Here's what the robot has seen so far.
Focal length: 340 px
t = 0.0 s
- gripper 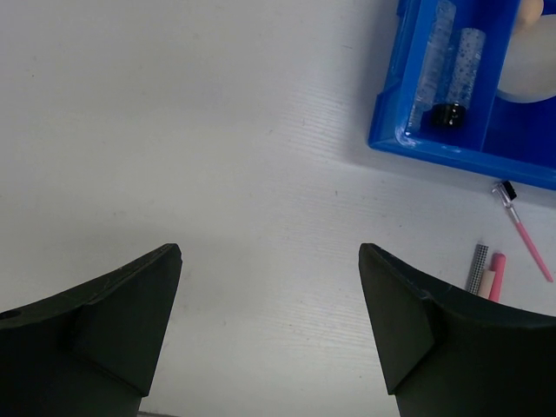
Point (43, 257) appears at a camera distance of 344mm.
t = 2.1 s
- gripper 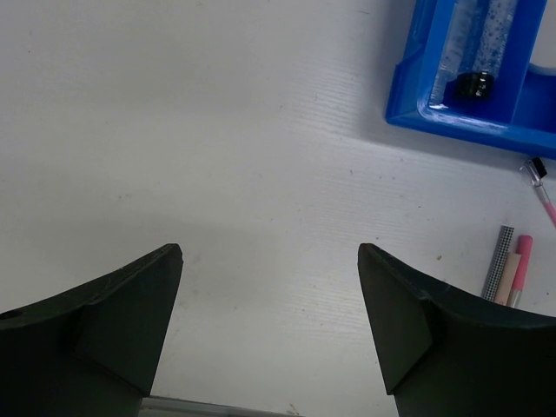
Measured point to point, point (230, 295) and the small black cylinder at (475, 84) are 303mm apart.
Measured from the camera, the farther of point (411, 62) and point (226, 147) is point (226, 147).
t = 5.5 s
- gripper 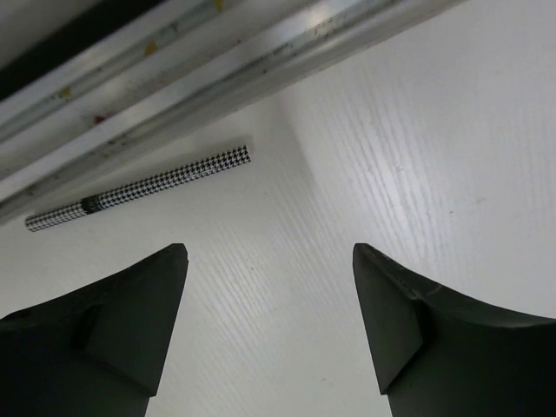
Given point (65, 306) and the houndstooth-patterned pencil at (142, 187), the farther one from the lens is the houndstooth-patterned pencil at (142, 187).
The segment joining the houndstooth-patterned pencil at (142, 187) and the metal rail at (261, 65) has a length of 93mm.
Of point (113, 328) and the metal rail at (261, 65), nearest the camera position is point (113, 328).
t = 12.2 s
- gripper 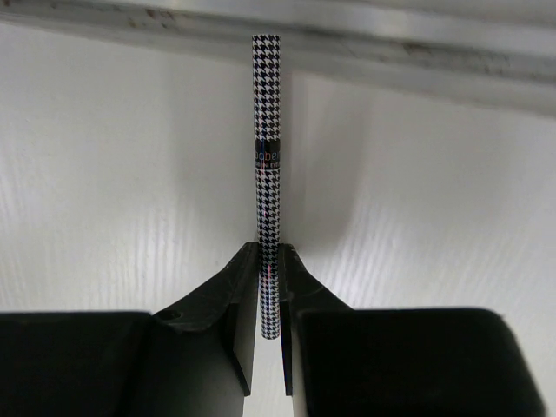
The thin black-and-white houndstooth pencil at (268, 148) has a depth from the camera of 129mm.
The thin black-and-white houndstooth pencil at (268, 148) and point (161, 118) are 46mm apart.
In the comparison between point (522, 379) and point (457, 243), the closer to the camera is point (522, 379).
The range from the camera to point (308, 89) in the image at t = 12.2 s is 125mm.
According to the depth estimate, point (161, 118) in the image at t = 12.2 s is 136mm from the camera.
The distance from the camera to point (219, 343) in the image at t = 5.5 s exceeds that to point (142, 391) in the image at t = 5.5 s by 131mm.
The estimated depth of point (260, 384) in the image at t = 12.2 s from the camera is 187mm.
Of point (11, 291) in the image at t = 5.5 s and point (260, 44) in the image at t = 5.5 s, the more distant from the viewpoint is point (11, 291) in the image at t = 5.5 s.
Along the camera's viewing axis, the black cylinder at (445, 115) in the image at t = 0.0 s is 324mm out.
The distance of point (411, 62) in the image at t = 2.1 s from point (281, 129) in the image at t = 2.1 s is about 126mm.
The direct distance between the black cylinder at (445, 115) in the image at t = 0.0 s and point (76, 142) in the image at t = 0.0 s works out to 361mm.
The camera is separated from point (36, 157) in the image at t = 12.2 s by 148mm.
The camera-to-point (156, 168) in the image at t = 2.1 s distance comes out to 329mm.
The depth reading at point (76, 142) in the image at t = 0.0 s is 334mm.
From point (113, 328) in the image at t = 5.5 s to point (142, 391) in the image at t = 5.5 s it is 30mm.
